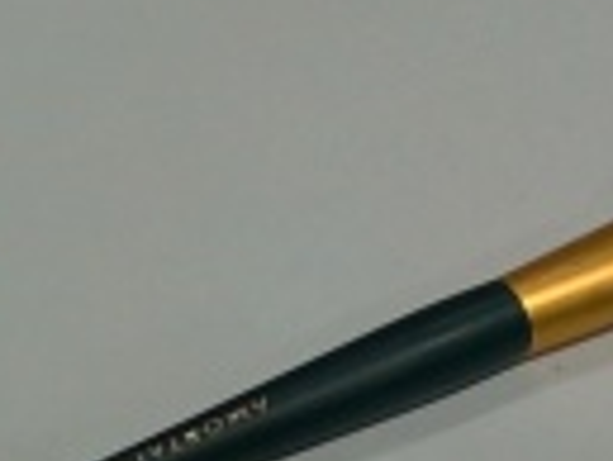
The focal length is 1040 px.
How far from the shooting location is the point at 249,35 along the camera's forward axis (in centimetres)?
30.9

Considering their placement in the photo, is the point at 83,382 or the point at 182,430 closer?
the point at 182,430

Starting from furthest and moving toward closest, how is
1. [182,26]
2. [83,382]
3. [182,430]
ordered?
1. [182,26]
2. [83,382]
3. [182,430]

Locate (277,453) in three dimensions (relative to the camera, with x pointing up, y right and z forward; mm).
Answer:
(-42, -6, 191)

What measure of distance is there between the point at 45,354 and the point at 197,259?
0.138 feet

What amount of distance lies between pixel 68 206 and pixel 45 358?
1.93 inches

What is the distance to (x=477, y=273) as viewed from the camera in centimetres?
23.5

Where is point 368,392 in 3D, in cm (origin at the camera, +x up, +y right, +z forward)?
(-3.1, 1.1, 19.5)

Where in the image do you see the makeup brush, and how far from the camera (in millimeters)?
(453, 344), 200 millimeters

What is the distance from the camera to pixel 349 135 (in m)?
0.273

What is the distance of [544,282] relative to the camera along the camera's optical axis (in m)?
0.210

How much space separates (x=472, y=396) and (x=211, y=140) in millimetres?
103

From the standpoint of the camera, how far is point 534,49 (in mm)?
304

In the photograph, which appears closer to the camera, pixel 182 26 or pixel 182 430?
pixel 182 430

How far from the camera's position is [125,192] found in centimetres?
25.4

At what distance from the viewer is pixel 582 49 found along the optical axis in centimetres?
30.5

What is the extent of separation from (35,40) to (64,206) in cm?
7.8

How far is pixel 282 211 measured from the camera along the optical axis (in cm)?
25.0
